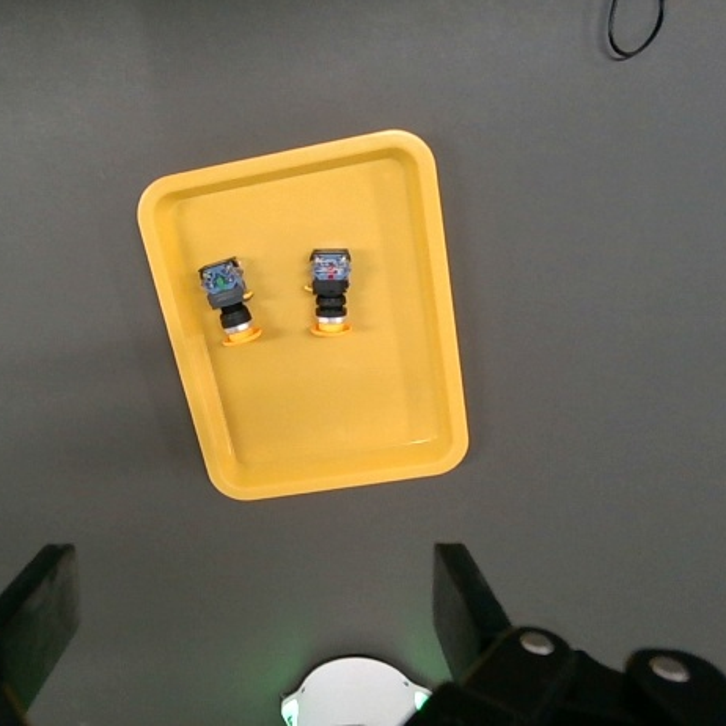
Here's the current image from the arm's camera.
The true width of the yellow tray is 26.4 cm.
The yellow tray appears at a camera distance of 63.0 cm.
